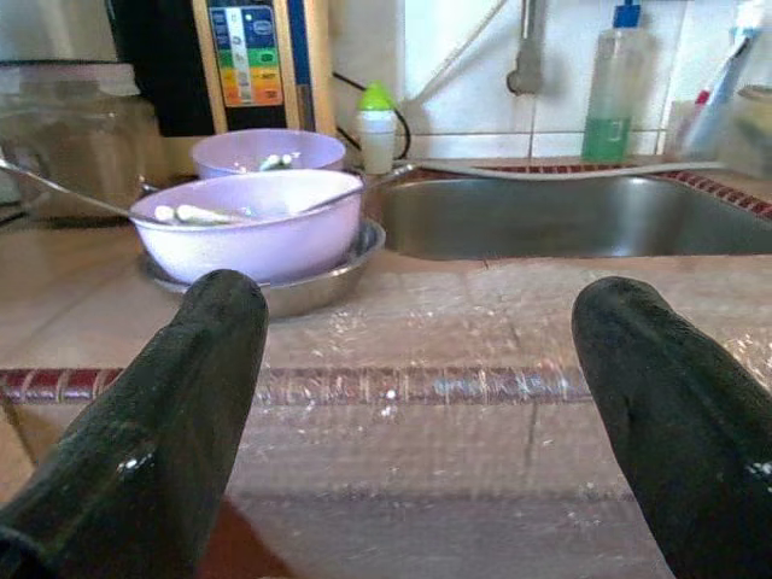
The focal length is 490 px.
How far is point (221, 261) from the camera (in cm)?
26.9
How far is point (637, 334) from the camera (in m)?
0.079
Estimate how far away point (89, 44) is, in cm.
44.5
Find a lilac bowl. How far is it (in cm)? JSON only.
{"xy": [229, 153], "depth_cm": 49.0}
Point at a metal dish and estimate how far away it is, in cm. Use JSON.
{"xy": [293, 298], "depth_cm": 29.0}
